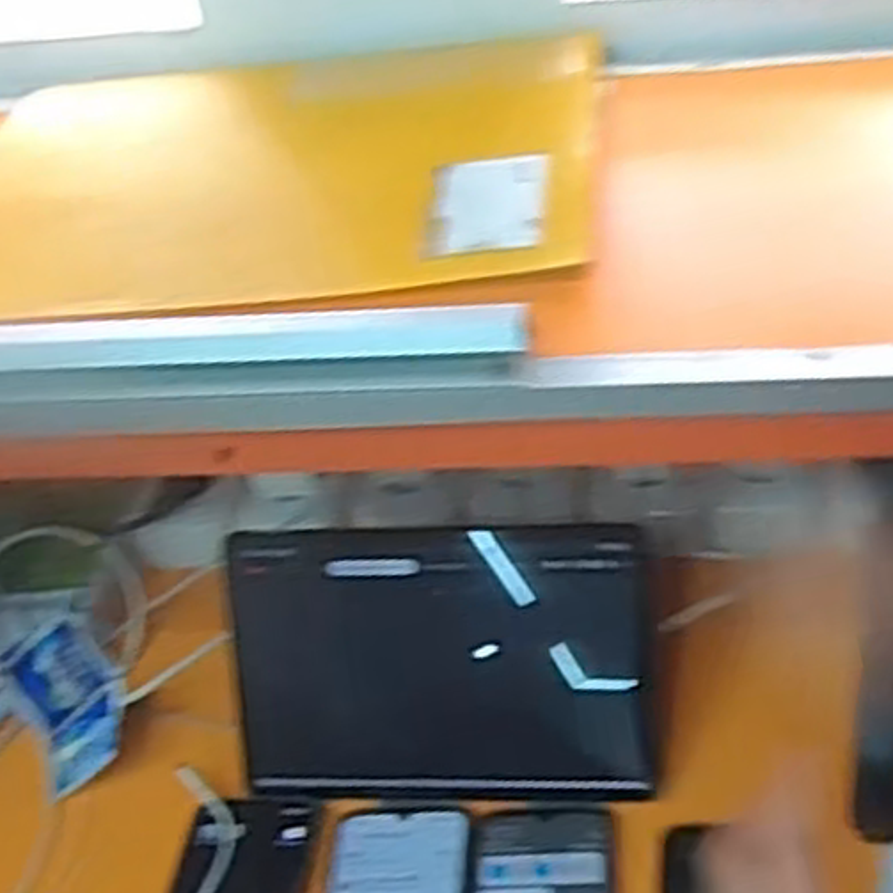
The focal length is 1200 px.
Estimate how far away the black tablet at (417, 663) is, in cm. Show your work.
Edges: (234, 663), (659, 663)
Real size ~ 24.8 cm
Apparent size = 659 - 234 = 425 px
Distance = focal length * real size / apparent size = 1200 * 24.8 / 425 = 70.0 cm
